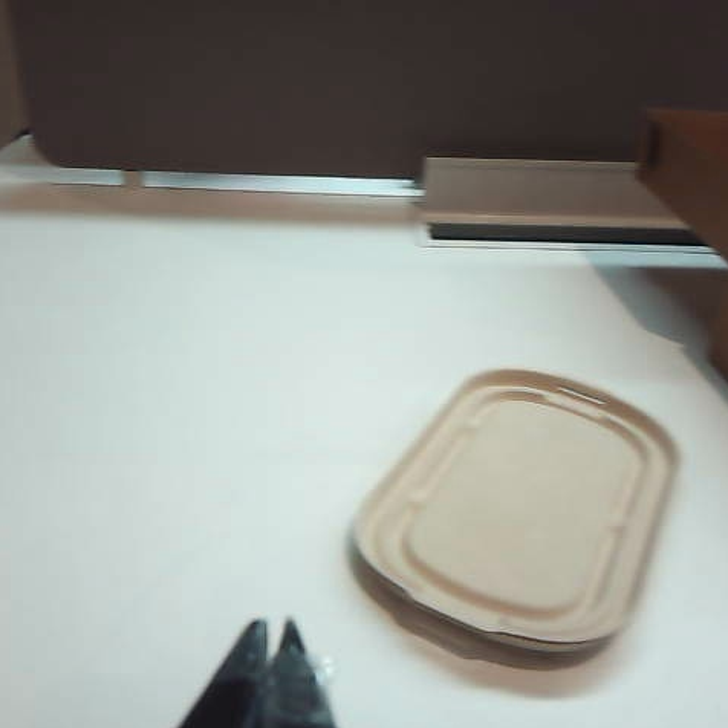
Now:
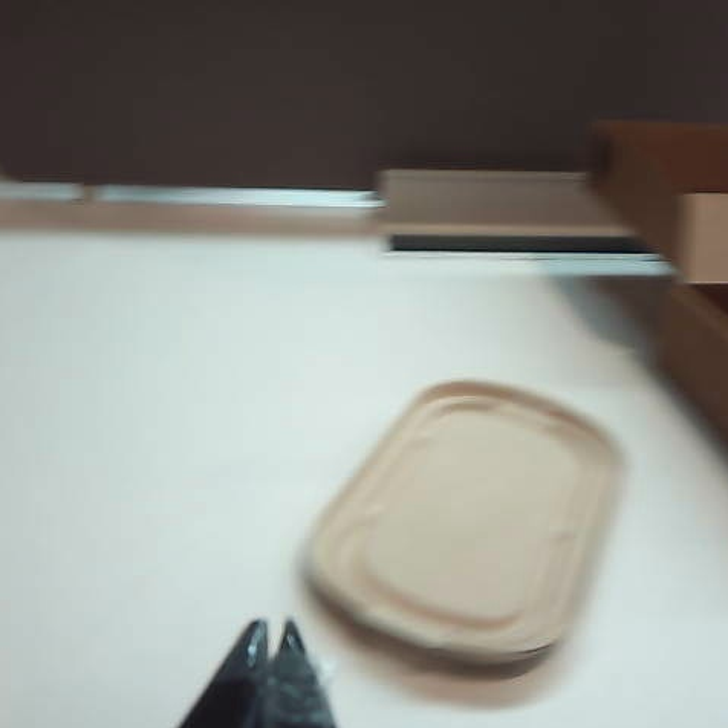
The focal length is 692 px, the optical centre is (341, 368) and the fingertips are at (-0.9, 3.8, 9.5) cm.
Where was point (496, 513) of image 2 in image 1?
[548, 502]
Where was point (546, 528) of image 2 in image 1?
[602, 519]
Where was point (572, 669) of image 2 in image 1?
[631, 661]
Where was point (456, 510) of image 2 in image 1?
[506, 498]
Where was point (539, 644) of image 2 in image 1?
[597, 635]
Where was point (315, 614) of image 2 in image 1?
[361, 598]
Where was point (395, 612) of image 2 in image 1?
[444, 598]
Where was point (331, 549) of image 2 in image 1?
[376, 535]
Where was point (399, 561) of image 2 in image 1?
[447, 548]
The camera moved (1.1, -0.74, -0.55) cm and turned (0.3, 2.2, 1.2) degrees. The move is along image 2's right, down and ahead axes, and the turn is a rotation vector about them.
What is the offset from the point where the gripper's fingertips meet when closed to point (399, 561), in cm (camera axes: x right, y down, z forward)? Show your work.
Match in image 1: (447, 548)
Lens distortion: small
Without the rotation = (447, 548) rotated by (-0.3, -2.2, -1.2) degrees = (424, 549)
Disparity in x = 424 - 399 = 25 px
Pixels from centre = 424 - 341 = 83 px
Depth = (focal length * move right - pixels from centre * move ahead) / disparity = (692 * 1.1 - 83 * (-0.55)) / 25 = (761.2 - (-45.65)) / 25 = 806.85 / 25 = 32.3 cm
Right of the camera = (x - centre x) * depth / focal length = (399 - 341) * 32.3 / 692 = 2.7 cm
Down from the camera = (y - centre y) * depth / focal length = (561 - 368) * 32.3 / 692 = 9.0 cm
From the fingertips = (right, down, depth) - fingertips = (2.7, 9.0, 32.3) - (-0.9, 3.8, 9.5) = (3.6, 5.2, 22.8) cm
Would closing now pinch that exact spot? no
